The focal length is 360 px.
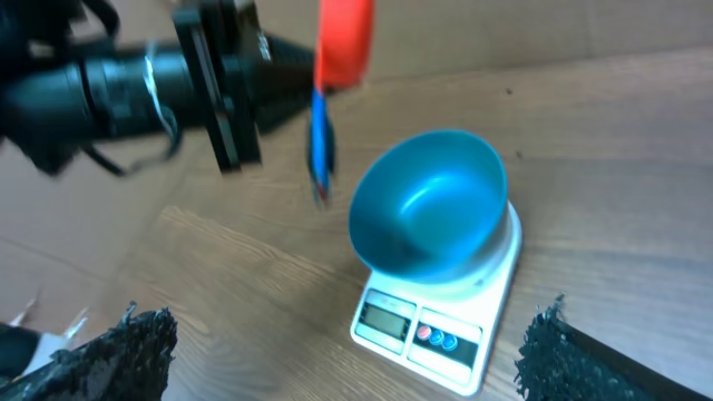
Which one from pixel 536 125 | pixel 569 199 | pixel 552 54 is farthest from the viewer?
pixel 552 54

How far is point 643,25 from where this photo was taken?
1.328ft

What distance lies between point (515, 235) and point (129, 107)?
347 mm

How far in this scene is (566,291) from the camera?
336 mm

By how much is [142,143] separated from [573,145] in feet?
2.96

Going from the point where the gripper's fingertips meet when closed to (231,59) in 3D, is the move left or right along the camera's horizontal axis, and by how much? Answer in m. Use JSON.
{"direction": "left", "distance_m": 0.067}

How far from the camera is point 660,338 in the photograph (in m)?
0.28

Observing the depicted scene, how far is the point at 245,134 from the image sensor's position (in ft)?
0.73

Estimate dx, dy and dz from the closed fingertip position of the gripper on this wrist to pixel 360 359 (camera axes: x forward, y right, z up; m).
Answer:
(0.316, 0.008, -0.148)

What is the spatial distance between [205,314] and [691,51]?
745 millimetres

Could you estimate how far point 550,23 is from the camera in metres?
0.45

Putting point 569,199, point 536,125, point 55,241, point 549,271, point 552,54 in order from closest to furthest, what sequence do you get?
point 549,271 < point 569,199 < point 536,125 < point 552,54 < point 55,241

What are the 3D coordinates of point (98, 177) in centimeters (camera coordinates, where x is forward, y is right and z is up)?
(83.0, -59.1, 4.9)

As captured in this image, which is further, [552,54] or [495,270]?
[552,54]

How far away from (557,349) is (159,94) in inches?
8.51

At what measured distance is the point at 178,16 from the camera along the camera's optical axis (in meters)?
0.18

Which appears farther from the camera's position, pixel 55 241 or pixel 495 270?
pixel 55 241

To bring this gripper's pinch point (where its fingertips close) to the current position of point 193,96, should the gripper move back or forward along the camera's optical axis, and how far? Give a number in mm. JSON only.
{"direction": "forward", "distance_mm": 110}

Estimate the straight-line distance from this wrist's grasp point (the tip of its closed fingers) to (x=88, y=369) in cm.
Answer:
5.7

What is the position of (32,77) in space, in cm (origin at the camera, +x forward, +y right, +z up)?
(19.0, -17.0, 6.4)

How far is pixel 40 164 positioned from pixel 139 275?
67.1cm

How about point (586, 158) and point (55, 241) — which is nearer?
point (586, 158)

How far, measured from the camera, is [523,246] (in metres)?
0.38

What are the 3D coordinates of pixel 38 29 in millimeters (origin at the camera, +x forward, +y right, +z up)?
(184, -162, 87)

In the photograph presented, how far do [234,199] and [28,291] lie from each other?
49.2cm

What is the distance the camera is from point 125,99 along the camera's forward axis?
7.84 inches

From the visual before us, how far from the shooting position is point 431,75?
625 mm
